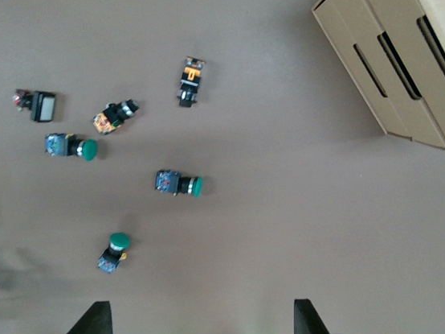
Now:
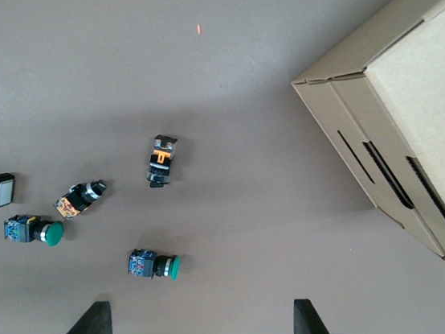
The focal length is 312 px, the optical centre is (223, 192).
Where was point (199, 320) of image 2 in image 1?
[217, 242]
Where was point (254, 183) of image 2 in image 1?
[273, 107]
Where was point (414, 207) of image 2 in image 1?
[421, 97]
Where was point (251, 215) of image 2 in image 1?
[269, 138]
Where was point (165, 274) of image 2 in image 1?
[188, 191]
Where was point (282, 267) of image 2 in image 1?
[296, 191]
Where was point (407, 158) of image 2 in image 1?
[417, 22]
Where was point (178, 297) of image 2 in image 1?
[199, 218]
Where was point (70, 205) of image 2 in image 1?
[106, 120]
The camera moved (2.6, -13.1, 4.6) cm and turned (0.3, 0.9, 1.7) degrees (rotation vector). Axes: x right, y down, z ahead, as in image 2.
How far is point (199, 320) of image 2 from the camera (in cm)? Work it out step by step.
In image 1: (217, 242)
Lens distortion: small
With the camera's turn undone = (217, 242) rotated by (-0.3, -0.9, -1.7) degrees = (214, 244)
Shift in y = 244 - 320 = -76 px
Pixels from centre = 244 - 192 = 52 px
Depth = (focal length * move down - pixels from centre * move ahead) / shift = (312 * (-13.1) - 52 * 4.6) / (-76) = (-4087.2 - 239.2) / (-76) = -4326.4 / (-76) = 56.9 cm
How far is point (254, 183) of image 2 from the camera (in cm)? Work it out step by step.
In image 1: (273, 107)
Lens distortion: small
With the camera's turn undone = (273, 107) rotated by (-0.3, -0.9, -1.7) degrees = (265, 108)
Shift in y = 108 - 183 = -75 px
Pixels from centre = 108 - 192 = -84 px
Depth = (focal length * move down - pixels from centre * move ahead) / shift = (312 * (-13.1) - (-84) * 4.6) / (-75) = (-4087.2 - (-386.4)) / (-75) = -3700.8 / (-75) = 49.3 cm
